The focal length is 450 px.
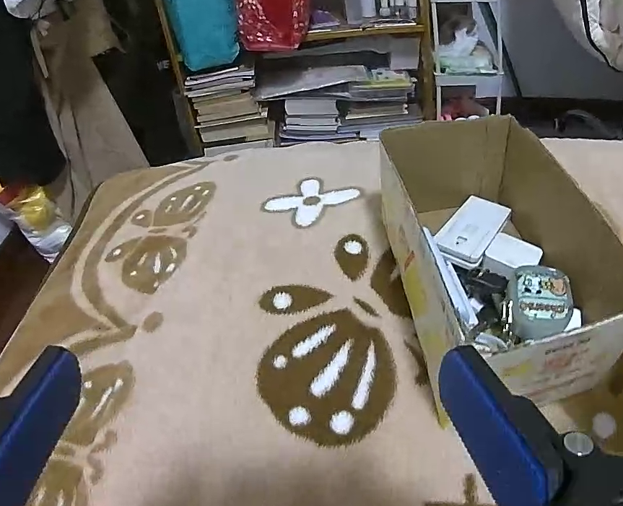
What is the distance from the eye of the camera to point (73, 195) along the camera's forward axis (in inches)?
44.06

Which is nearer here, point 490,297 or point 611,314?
point 611,314

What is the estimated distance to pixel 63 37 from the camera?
88.9 centimetres

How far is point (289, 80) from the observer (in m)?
1.184

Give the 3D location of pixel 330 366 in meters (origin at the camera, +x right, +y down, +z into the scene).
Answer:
(0.017, 0.093, 0.359)

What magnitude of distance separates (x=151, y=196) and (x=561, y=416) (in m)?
0.570

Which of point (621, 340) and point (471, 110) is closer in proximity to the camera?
point (621, 340)

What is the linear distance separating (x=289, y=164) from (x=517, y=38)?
1.183 meters

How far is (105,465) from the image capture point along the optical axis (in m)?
0.299

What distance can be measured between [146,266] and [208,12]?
0.772 m

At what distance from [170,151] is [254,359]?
3.516ft

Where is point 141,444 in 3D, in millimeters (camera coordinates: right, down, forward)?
(-130, 155, 314)

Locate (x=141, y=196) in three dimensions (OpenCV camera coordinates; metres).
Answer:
(-0.245, -0.081, 0.611)

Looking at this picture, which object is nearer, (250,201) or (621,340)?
(621,340)

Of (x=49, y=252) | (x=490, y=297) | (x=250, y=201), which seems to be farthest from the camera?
(x=49, y=252)

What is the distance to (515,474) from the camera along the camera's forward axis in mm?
73

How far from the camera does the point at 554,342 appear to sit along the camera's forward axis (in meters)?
0.239

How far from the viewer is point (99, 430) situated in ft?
1.067

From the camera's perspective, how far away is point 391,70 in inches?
47.61

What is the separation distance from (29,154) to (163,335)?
2.819 feet

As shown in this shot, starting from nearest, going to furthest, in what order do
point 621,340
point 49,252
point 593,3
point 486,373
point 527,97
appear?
point 486,373 < point 621,340 < point 593,3 < point 49,252 < point 527,97

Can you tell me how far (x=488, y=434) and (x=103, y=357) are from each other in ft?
1.281

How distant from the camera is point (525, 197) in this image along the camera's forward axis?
1.348 ft
